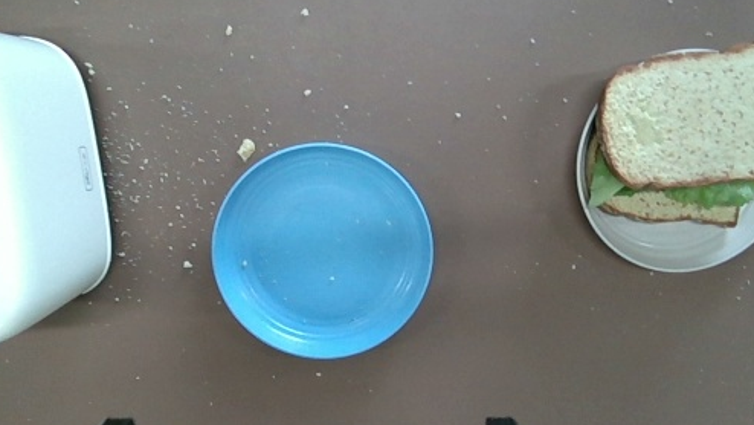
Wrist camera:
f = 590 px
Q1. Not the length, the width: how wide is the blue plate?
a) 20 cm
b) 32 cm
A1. a)

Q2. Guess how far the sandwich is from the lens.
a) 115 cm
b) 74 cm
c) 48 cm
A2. c)

